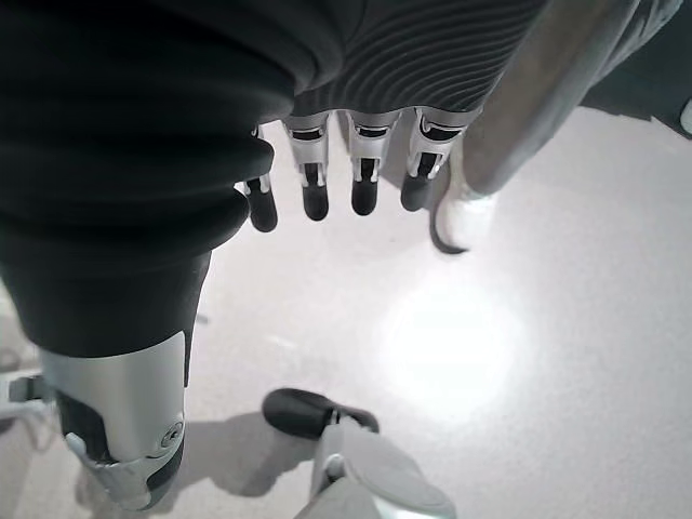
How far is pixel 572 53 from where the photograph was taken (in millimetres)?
362

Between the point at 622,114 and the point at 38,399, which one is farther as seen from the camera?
the point at 622,114

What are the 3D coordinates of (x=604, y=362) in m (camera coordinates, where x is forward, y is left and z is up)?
(0.616, -0.488, -0.182)

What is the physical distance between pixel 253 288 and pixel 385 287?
25.3 centimetres

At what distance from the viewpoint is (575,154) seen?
2.360 ft

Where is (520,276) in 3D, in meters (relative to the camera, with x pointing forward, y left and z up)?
(0.653, -0.352, -0.024)

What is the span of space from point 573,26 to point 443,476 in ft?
2.13

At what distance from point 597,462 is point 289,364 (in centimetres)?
56.1

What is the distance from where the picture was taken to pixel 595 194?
698 millimetres

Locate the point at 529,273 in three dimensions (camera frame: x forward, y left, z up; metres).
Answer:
(0.654, -0.370, -0.018)

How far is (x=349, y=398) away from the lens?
0.59m

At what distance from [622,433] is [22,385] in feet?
3.17

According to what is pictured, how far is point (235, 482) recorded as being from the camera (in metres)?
0.56

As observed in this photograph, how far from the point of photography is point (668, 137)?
2.418 feet

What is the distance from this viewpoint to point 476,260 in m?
0.66

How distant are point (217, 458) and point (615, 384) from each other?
0.72 meters

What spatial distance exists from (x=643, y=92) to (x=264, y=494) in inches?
45.58

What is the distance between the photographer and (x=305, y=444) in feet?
1.90

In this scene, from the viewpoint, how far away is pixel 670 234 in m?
0.68
